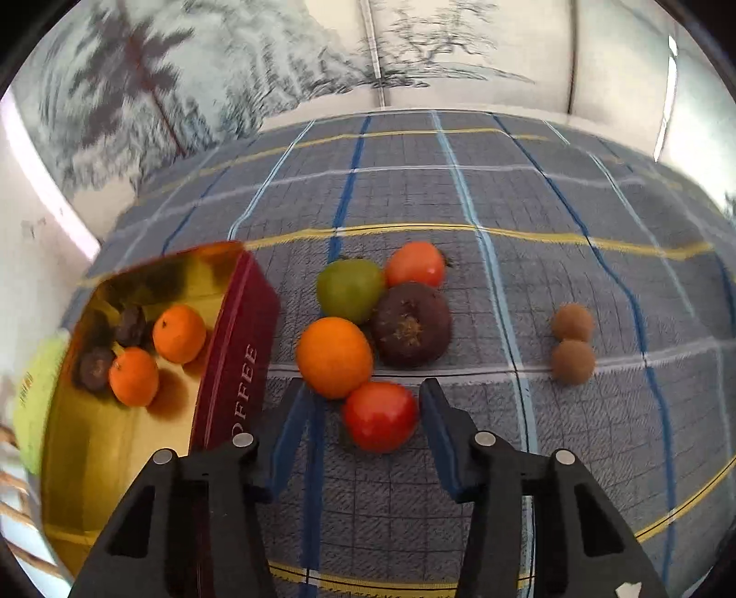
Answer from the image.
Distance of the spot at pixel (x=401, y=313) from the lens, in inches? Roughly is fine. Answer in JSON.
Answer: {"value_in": 5}
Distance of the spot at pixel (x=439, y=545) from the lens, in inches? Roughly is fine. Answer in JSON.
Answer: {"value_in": 4}
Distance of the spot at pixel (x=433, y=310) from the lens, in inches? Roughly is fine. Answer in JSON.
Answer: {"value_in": 5}
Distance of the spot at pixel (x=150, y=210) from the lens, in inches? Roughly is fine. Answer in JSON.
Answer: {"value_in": 14}
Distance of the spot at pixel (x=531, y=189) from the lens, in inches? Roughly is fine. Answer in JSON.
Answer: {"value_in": 9}
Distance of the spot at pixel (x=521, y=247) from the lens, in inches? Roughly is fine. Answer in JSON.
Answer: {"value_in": 7}
